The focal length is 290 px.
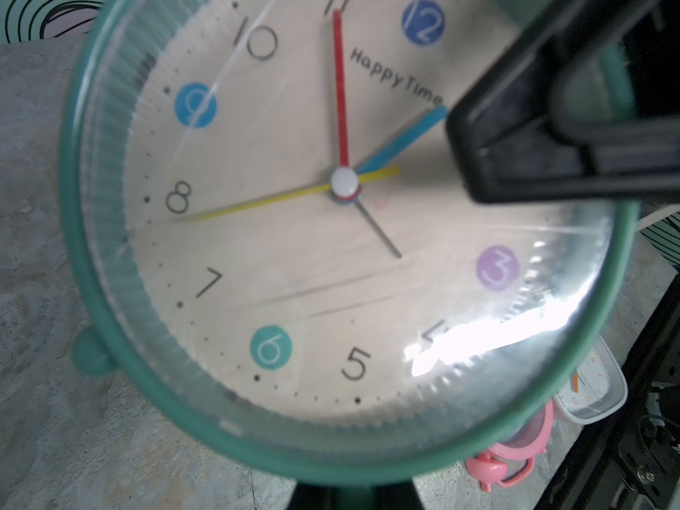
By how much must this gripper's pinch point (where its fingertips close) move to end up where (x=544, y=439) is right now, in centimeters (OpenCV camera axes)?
(18.8, 11.0, 16.3)

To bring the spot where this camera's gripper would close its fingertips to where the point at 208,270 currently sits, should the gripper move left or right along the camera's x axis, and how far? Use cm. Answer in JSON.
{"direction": "left", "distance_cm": 4.2}

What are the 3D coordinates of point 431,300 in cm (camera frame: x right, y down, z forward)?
(2.5, 1.2, 7.7)

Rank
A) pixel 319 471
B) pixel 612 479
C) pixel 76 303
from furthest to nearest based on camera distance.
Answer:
pixel 612 479, pixel 76 303, pixel 319 471

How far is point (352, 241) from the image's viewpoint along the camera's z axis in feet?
0.265

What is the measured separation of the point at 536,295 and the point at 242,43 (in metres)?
0.110

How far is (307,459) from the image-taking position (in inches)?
2.66

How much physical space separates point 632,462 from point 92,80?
52.1 centimetres

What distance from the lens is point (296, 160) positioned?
0.085m

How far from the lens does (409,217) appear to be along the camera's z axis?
7.9 cm

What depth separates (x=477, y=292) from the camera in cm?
7.6

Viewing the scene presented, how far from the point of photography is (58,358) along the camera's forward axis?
240 mm

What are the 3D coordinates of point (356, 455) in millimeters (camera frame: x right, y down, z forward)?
(4, 45, 67)

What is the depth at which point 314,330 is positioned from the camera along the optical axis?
0.261ft

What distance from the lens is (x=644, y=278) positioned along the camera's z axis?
428 millimetres

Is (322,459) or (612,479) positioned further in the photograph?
(612,479)

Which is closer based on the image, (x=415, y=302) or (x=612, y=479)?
(x=415, y=302)

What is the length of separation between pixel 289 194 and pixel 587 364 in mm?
380

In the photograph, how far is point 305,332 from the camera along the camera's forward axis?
0.080 m

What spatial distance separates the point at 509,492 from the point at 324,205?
344 mm

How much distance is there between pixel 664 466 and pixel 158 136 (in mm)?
530

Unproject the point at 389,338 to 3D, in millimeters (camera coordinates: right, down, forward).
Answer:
(13, 21, 76)

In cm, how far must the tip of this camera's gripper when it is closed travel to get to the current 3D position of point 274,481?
19.6

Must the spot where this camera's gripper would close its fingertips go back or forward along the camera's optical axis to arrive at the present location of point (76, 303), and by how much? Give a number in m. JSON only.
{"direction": "forward", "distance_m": 0.164}

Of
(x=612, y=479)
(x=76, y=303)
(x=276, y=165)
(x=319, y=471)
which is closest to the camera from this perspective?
(x=319, y=471)

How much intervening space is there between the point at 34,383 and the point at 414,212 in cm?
31.9
